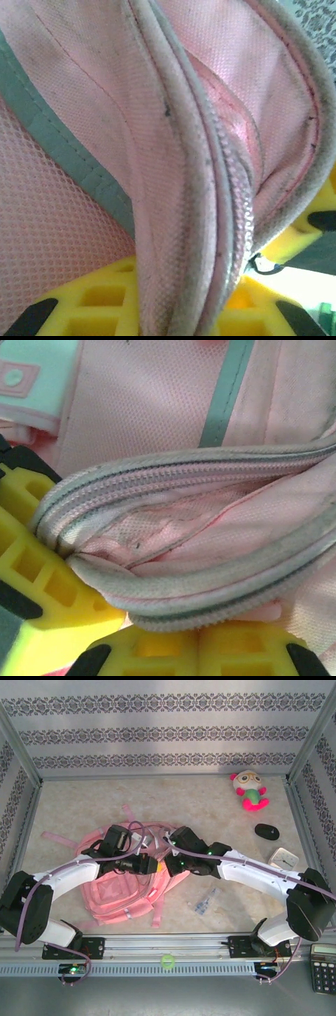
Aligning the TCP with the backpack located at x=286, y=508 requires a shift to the right.
